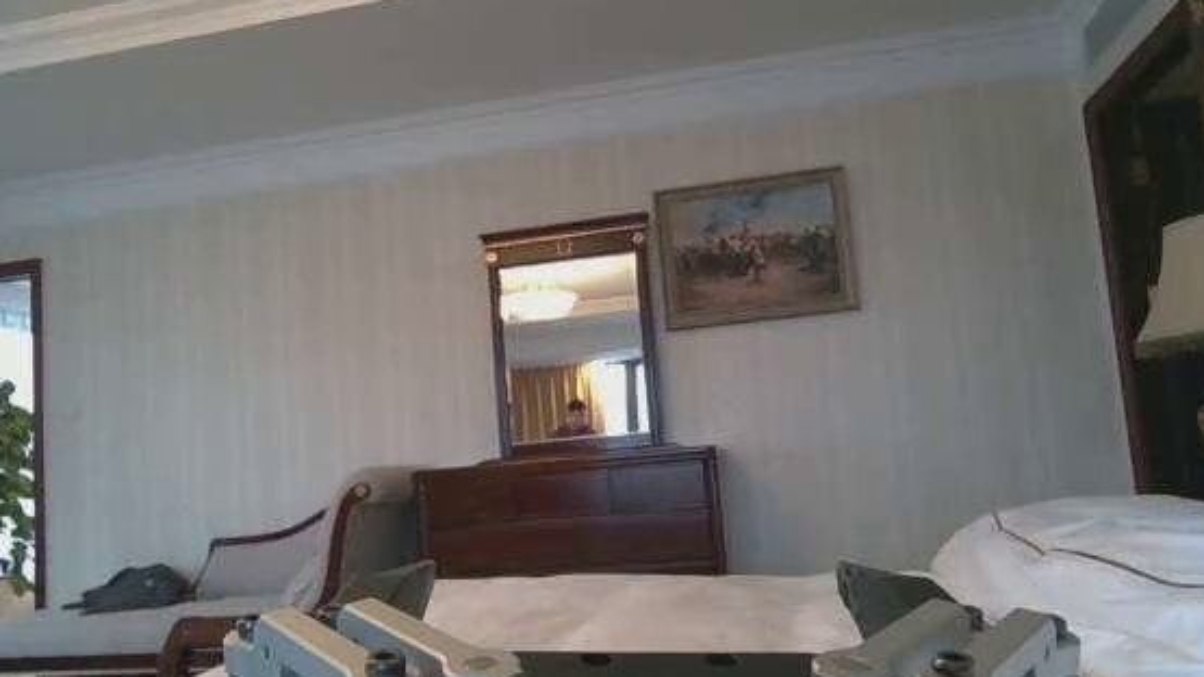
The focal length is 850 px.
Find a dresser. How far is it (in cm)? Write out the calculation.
Location: (615, 508)
Endpoints: (420, 513), (719, 508)
Span in pixels = √((719 − 420)² + (513 − 508)²) = 299 px
Real span ≈ 110.0 cm
Depth = focal length × real span / span in pixels = 850 × 110.0 / 299 = 312.7 cm
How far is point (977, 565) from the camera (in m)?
1.211
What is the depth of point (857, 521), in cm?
328.2
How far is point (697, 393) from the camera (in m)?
3.440
